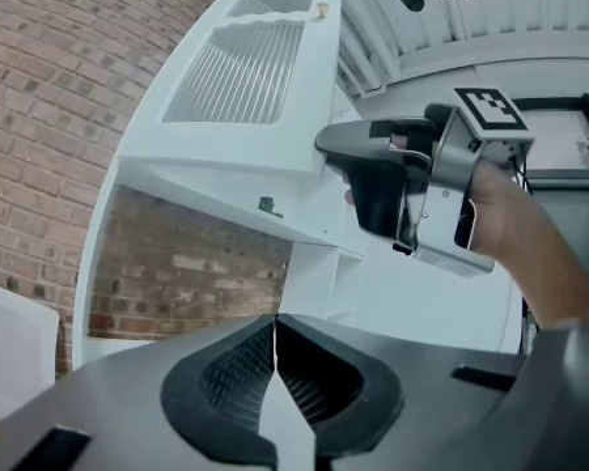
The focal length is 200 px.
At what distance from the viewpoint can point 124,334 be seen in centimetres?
46.3

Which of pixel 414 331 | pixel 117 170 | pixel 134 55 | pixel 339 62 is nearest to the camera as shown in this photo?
pixel 117 170

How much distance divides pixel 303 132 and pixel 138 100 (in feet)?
2.056

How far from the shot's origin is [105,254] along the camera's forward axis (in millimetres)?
417

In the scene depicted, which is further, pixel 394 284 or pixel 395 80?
pixel 395 80

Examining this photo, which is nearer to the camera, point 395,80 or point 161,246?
point 161,246

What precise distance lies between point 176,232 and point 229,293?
1.089 ft

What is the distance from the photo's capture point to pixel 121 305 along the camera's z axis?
456mm

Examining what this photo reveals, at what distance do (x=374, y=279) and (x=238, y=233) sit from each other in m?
0.769

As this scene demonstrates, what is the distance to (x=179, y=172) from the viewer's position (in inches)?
11.71

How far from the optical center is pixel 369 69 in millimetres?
1088

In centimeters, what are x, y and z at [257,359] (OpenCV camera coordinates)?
(-1.7, 6.1, 8.9)

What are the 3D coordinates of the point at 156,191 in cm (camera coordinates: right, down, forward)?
(-35.5, -11.0, 43.0)

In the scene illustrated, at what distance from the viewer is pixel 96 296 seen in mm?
399

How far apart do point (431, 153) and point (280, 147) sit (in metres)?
0.138

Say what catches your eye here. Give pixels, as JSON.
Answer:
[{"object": "door", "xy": [248, 85]}]

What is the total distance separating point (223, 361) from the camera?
0.067 m

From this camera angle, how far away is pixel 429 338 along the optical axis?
2.804ft
